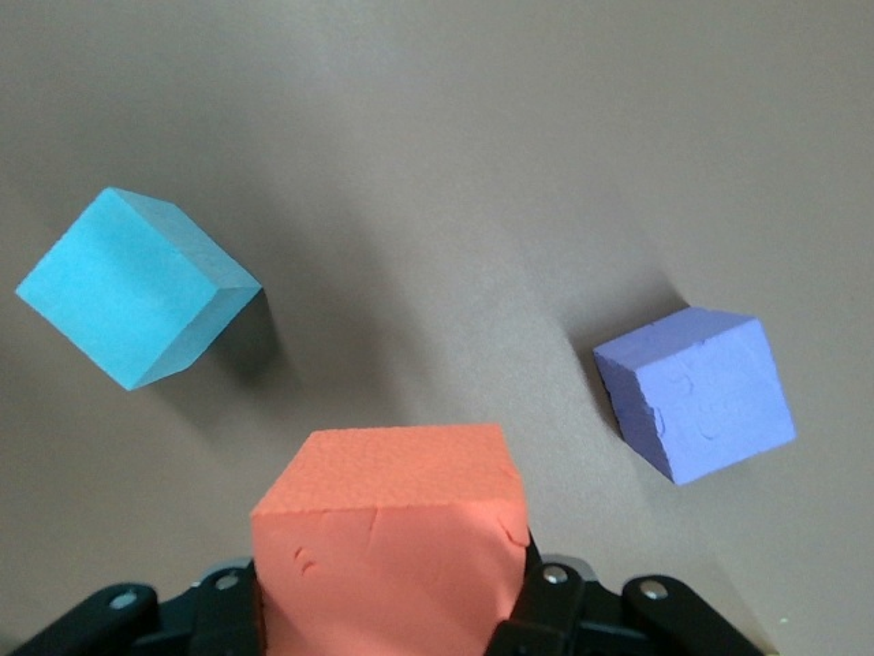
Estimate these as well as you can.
Ignore everything else; how wide is the purple block at (690, 379)? Report lengths in cm. No need to be exact.
=> Something like 8 cm.
Which would the camera see as farther away: the orange cube at (389, 533) or the purple block at (690, 379)?
=> The purple block is more distant.
